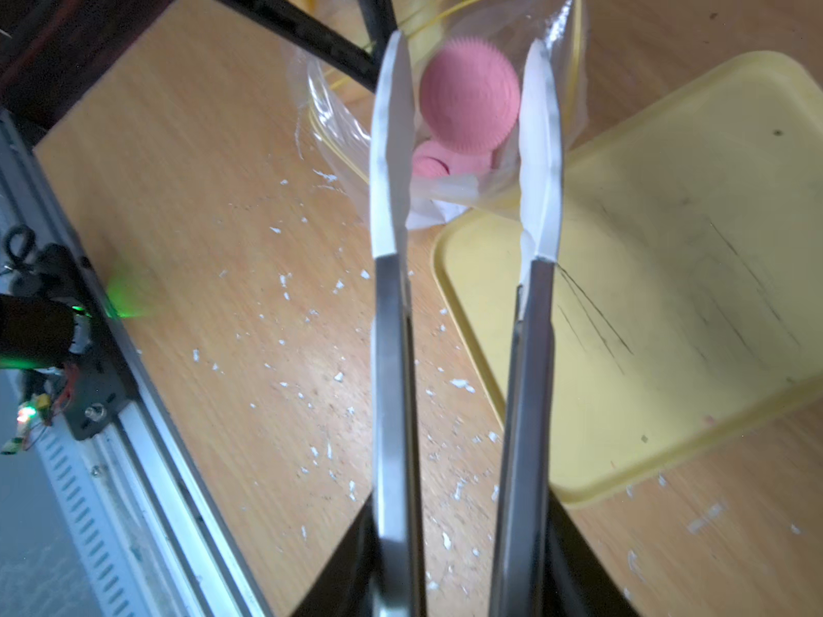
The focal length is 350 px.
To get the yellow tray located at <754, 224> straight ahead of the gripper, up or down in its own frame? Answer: Move the gripper up.
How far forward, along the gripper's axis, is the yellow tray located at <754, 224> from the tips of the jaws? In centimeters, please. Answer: 18.7 cm or so.
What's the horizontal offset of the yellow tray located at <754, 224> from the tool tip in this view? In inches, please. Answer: 8.5 in right, roughly.
